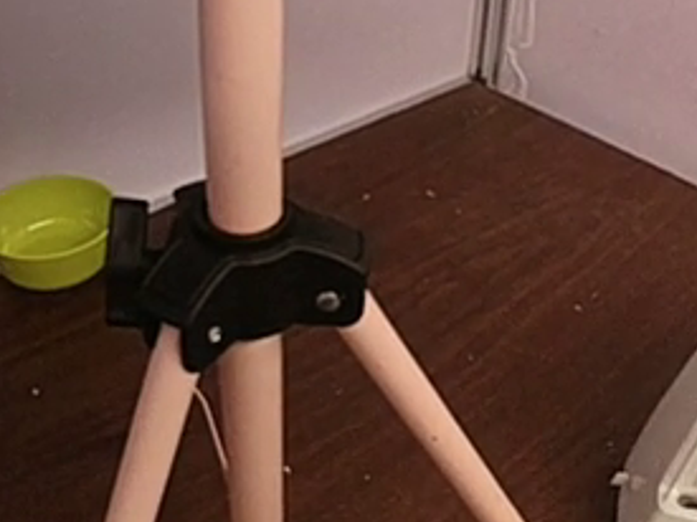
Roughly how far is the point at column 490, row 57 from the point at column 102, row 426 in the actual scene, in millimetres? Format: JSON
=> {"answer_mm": 666}
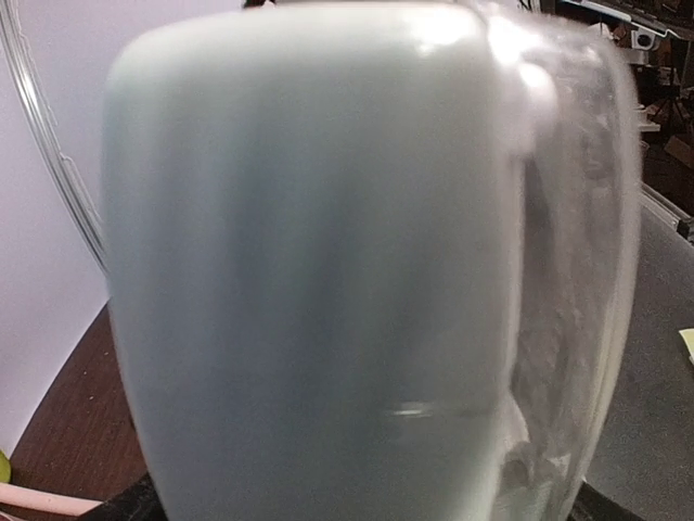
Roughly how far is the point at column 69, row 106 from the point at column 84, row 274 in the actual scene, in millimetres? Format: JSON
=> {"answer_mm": 391}
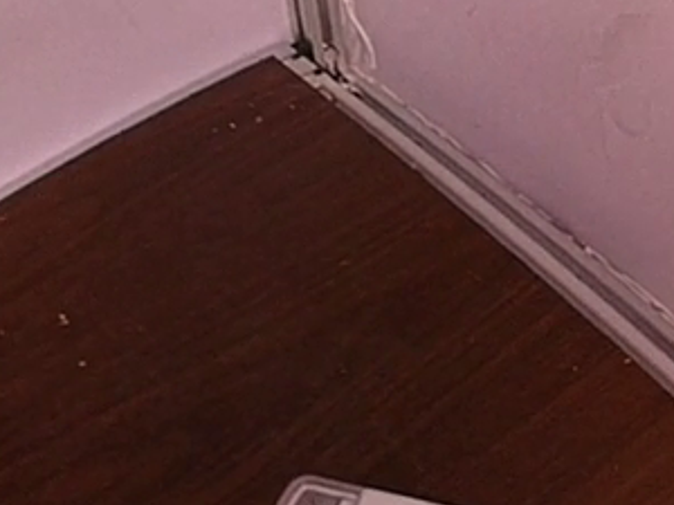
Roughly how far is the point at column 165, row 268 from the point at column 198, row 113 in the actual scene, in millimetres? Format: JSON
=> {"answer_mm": 141}
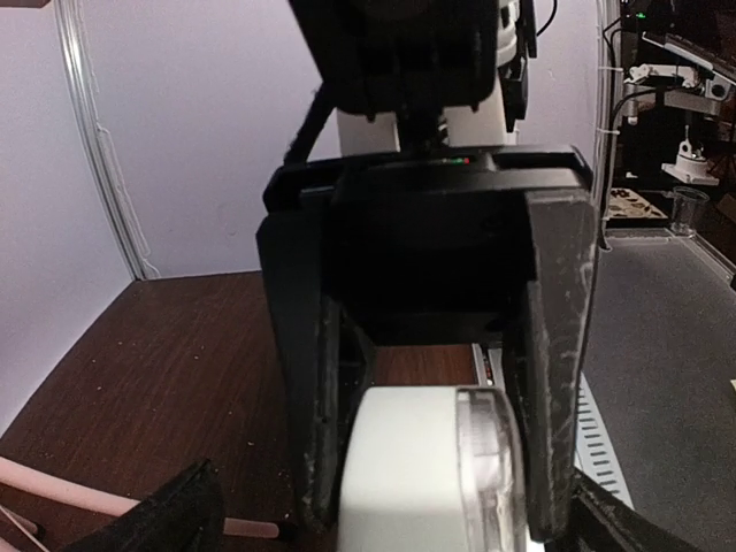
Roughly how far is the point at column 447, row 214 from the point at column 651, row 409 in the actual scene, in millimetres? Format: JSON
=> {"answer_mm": 408}
